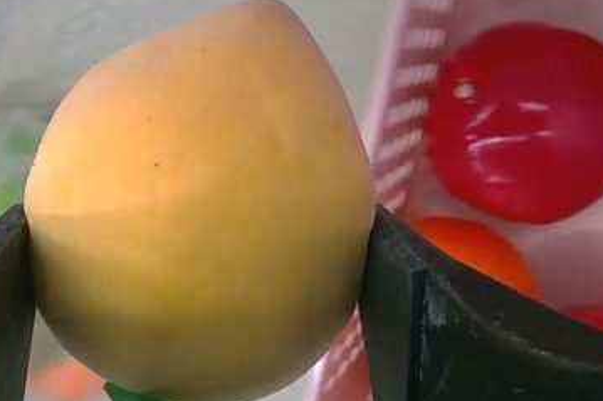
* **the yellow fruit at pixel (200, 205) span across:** 0.069 metres.
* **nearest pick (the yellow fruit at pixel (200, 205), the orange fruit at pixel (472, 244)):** The yellow fruit.
